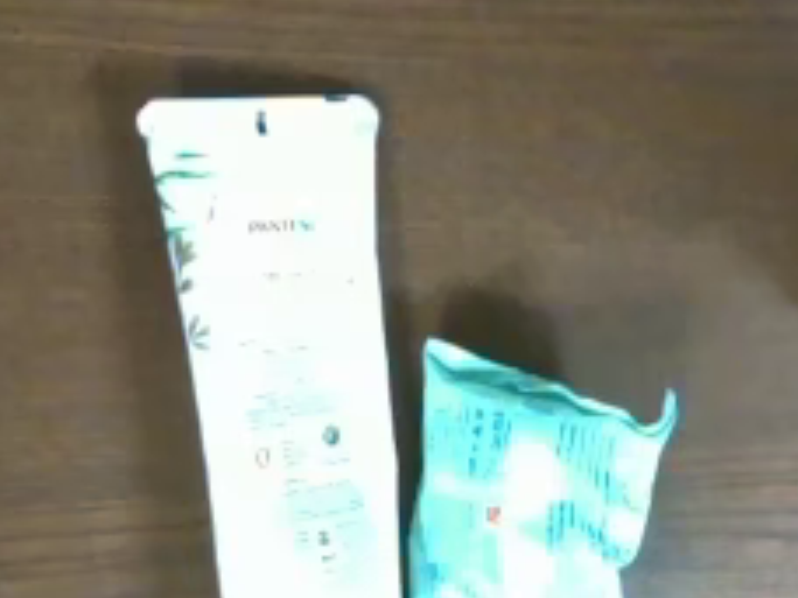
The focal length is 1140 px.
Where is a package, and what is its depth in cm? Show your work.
Position in the image: (537, 456)
Endpoints: (410, 546), (630, 558)
Apparent size = √((630 - 410)² + (558 - 546)²) = 220 px
Real size ≈ 6.4 cm
Distance from the camera = focal length × real size / apparent size = 1140 × 6.4 / 220 = 33.2 cm
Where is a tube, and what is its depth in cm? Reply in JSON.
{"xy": [264, 159], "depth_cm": 34.1}
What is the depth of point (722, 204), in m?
0.38
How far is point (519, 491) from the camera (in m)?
0.33
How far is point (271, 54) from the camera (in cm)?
36.2
